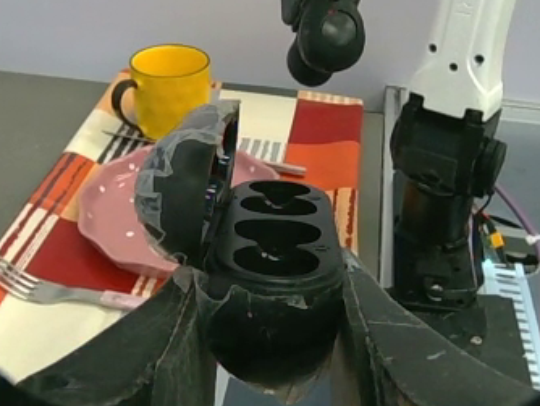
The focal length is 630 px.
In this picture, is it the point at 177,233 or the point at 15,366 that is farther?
the point at 15,366

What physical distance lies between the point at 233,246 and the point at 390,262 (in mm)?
460

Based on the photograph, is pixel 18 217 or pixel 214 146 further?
pixel 18 217

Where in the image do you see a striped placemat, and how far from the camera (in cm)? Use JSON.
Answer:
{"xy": [317, 125], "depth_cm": 75.2}

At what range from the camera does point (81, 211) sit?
0.580 m

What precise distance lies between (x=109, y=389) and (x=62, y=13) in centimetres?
87.5

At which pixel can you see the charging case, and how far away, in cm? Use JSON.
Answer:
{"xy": [277, 246], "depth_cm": 12.8}

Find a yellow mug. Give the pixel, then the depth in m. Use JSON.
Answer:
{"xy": [167, 88], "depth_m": 0.669}

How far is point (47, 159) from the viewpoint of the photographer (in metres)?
0.686

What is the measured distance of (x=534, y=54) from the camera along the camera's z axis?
78.6cm

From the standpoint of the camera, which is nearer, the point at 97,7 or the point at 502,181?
the point at 502,181

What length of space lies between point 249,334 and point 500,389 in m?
0.047

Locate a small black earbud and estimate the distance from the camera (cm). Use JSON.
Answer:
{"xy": [329, 44], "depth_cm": 14.2}

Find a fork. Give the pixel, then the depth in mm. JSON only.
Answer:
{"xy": [52, 291], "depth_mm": 520}

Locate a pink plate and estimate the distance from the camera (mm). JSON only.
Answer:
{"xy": [112, 206], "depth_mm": 600}

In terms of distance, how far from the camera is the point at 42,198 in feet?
2.000

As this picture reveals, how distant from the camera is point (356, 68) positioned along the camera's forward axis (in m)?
0.845

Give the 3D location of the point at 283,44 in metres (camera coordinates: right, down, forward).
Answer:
(0.018, -0.209, 0.829)

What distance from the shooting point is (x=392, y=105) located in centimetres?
81.6

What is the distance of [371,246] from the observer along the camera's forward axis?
0.589 metres

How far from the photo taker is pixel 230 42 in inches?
32.98

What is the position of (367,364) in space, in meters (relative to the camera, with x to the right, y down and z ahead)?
(0.013, 0.021, 0.084)

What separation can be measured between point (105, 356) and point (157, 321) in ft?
0.050
